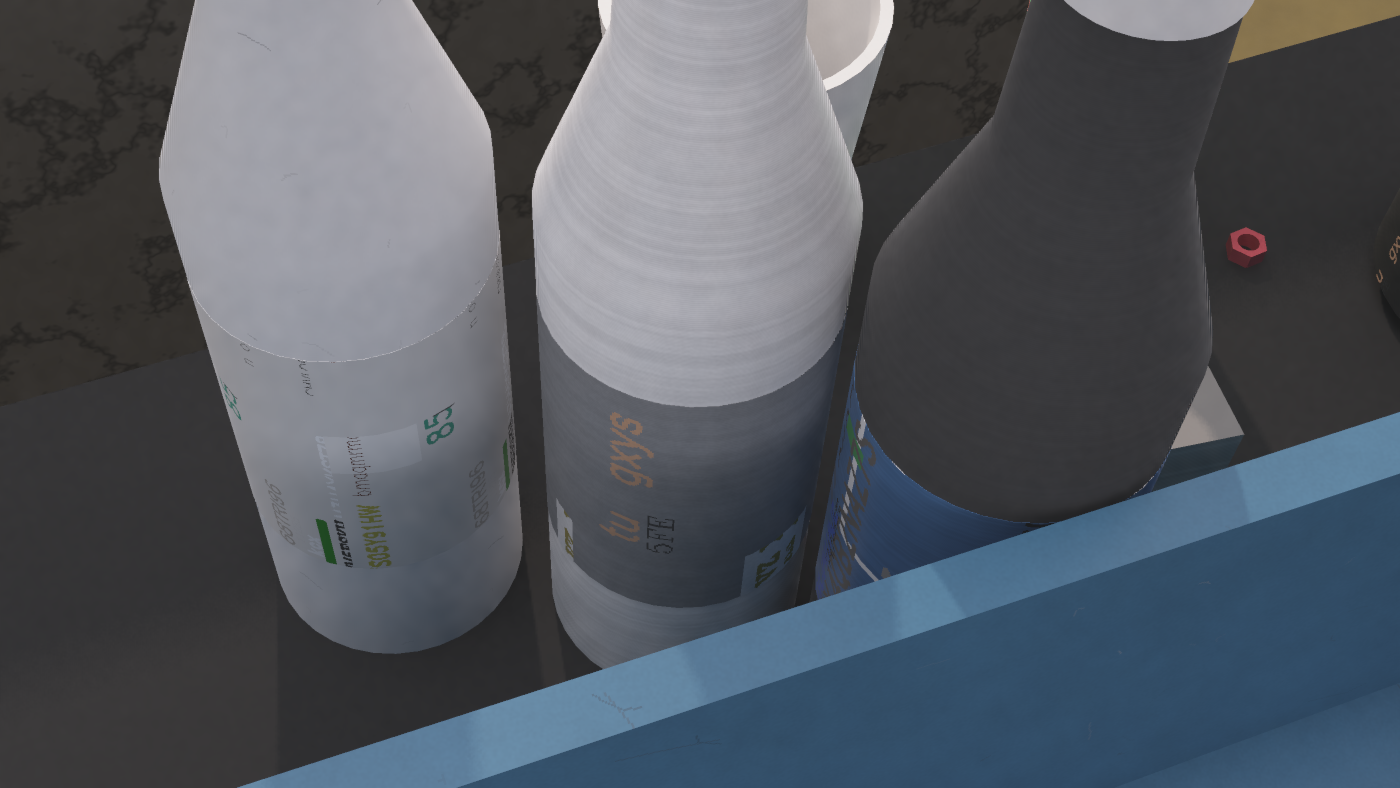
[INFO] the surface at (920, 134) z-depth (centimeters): 95.0
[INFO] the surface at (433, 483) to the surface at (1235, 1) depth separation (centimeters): 12.9
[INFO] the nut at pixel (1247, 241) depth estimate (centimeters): 49.9
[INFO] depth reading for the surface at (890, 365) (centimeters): 29.8
